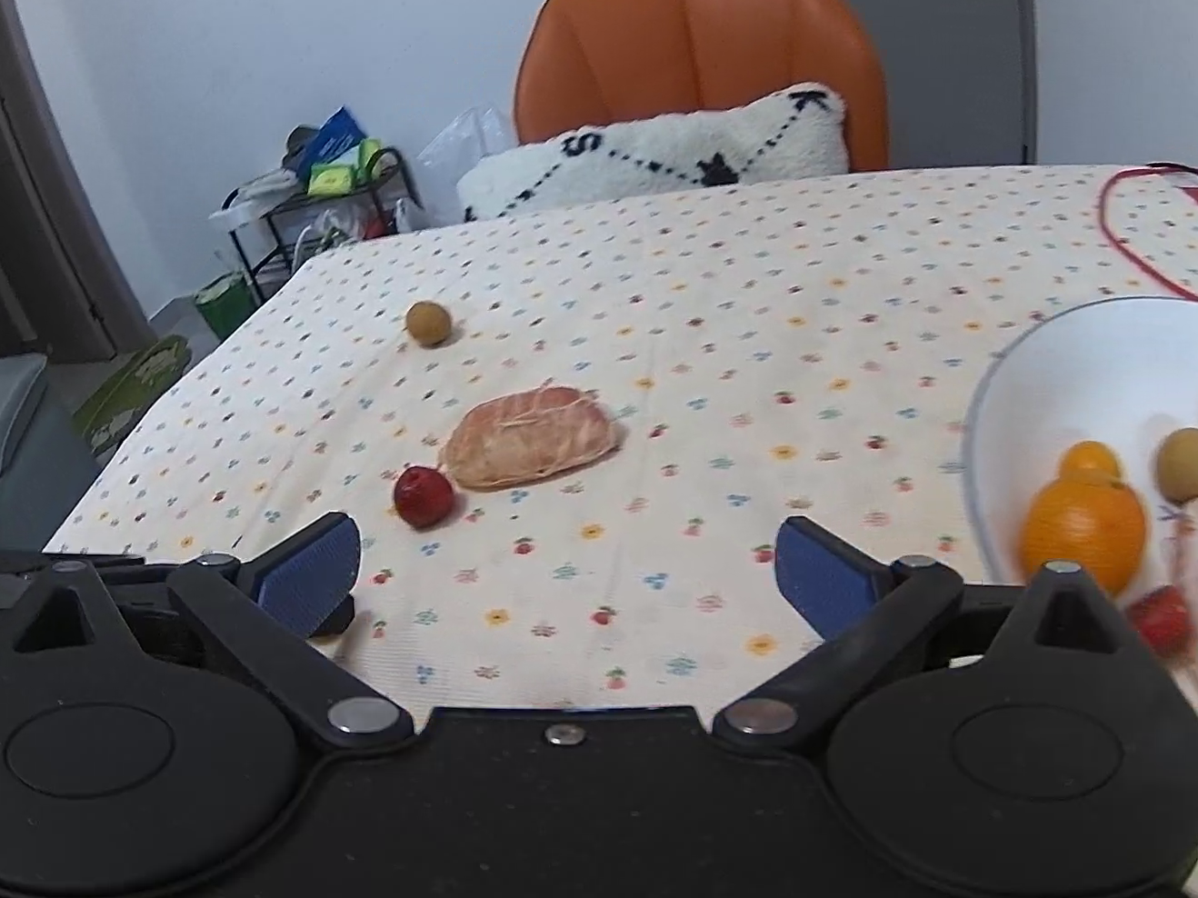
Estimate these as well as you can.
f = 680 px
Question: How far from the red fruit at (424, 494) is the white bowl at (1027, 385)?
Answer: Approximately 9.1 inches

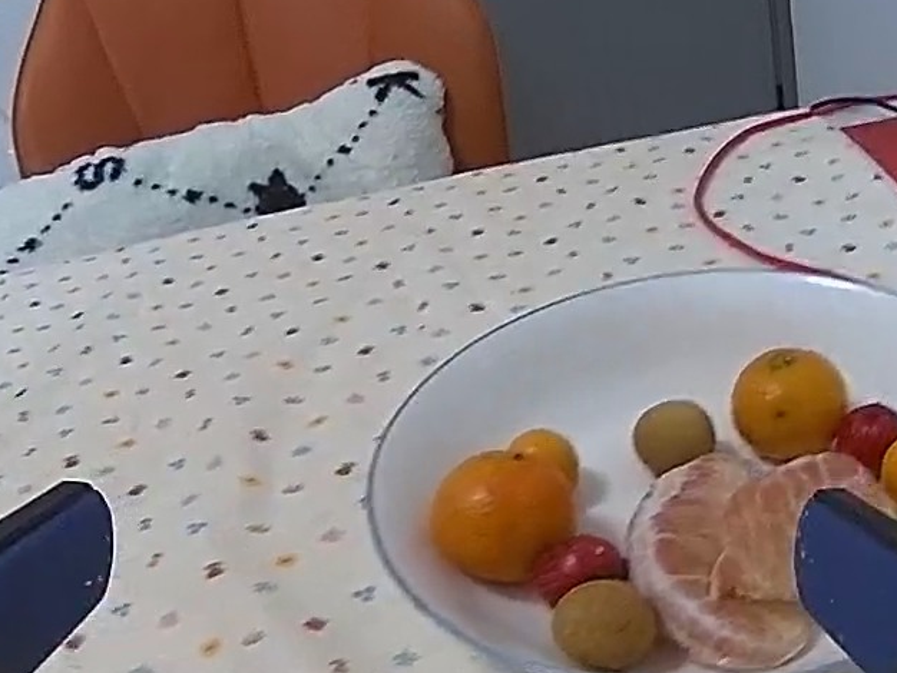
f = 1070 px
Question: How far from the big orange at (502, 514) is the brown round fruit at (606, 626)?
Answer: Approximately 2.0 inches

